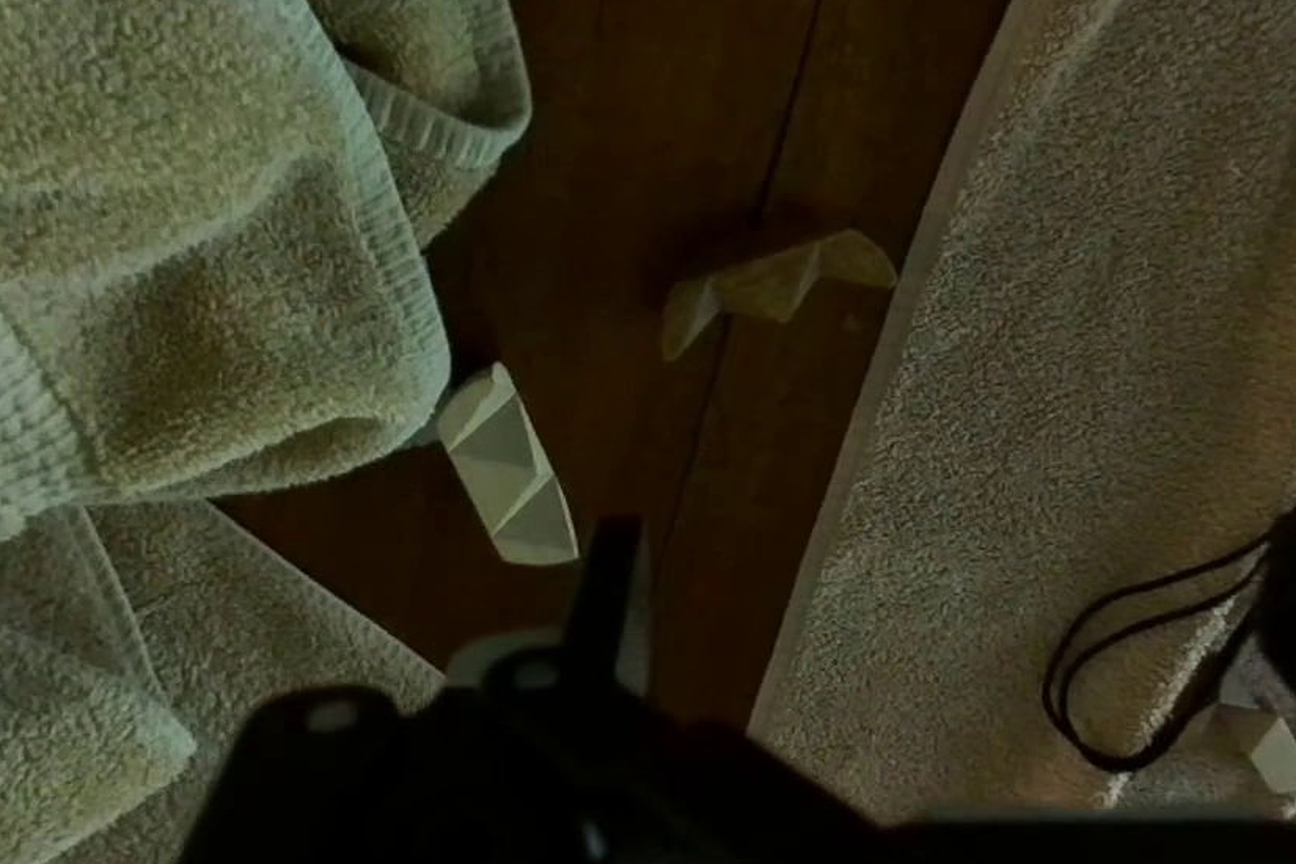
Given the spread towel at (1050, 362) and the table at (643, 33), return the one closer to the camera.
A: the spread towel B: the table
Answer: B
Before I do anything, I need to know how wide the pale block at (511, 472) is. In m, please. No need to be exact.
Answer: 0.03 m
Find which of the pale block at (511, 472) and the crumpled towel at (234, 253) lies farther from the camera.
A: the crumpled towel B: the pale block
Answer: B
How far is the darker block at (776, 281) from where the picture was taken?
A: 0.35 m B: 0.06 m C: 0.19 m D: 0.10 m
Answer: A
